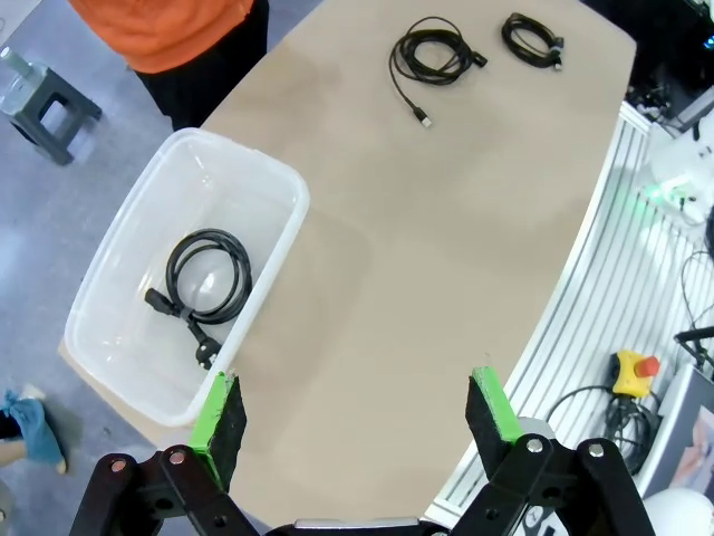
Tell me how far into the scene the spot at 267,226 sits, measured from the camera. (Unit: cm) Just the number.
55.3
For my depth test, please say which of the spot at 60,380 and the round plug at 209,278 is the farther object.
spot at 60,380
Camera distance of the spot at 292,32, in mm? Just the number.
636
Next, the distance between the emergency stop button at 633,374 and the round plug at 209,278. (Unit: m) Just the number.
0.743
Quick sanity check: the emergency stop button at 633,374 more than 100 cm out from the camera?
no
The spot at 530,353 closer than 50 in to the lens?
yes
